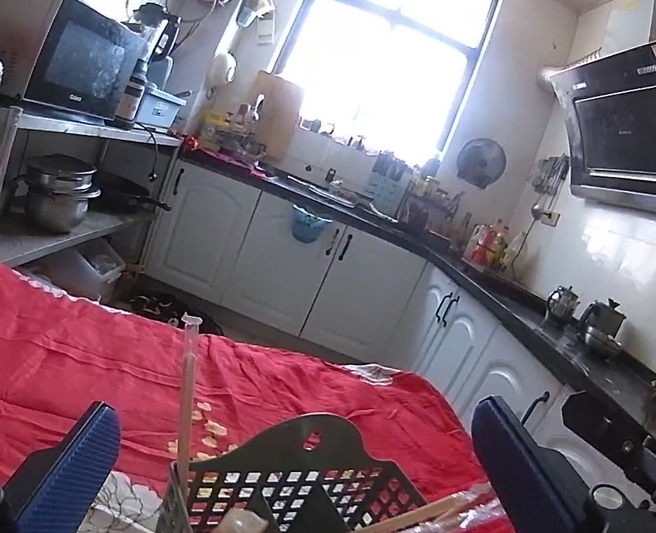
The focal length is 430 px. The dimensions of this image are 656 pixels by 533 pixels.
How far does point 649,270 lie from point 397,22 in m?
1.974

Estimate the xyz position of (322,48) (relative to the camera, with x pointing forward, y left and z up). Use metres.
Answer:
(2.336, 0.009, 1.292)

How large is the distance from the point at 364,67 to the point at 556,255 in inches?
58.83

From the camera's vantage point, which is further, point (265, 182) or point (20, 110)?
point (265, 182)

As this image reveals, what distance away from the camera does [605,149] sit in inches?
57.43

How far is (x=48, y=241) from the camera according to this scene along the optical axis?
1.023 m

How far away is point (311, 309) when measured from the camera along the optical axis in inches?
78.30

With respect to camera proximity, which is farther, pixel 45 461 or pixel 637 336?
pixel 637 336

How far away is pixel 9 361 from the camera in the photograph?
1.129 ft

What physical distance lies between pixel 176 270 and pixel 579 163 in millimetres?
1924

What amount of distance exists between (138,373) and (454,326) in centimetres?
119.0

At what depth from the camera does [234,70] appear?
7.260 feet

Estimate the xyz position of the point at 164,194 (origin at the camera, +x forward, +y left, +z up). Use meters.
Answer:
(1.818, 0.723, 0.327)

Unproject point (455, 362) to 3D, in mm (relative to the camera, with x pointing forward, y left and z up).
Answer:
(1329, -413, -301)

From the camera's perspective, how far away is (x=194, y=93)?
1985 millimetres

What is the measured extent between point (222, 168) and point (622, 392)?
167.6 cm

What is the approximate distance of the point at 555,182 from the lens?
2.065 meters

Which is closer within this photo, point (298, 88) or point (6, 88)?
point (6, 88)

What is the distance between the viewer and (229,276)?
1.946 meters

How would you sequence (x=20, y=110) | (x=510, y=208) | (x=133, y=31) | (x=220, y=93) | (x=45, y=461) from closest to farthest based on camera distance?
(x=45, y=461) → (x=20, y=110) → (x=133, y=31) → (x=220, y=93) → (x=510, y=208)

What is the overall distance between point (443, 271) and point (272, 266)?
2.448ft

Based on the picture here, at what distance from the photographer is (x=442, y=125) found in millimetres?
2430

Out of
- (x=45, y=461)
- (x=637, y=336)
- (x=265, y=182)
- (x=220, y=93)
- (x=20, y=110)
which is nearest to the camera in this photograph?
(x=45, y=461)
